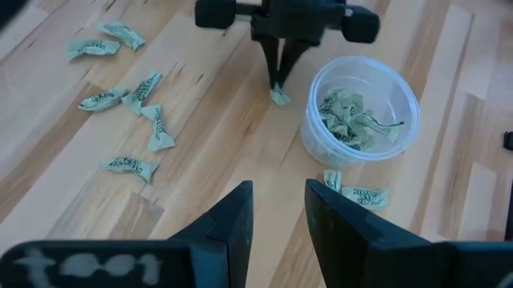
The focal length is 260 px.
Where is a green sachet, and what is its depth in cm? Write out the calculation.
Pixel: (161, 141)
Edge pixels: (151, 106), (162, 148)
Apparent size = √((162 - 151)² + (148 - 106)²) = 43 px
Actual size ≈ 5.1 cm
Depth = focal length × actual size / apparent size = 260 × 5.1 / 43 = 30.8 cm
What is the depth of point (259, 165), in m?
0.300
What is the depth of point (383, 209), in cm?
29.9
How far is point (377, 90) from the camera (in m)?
0.273
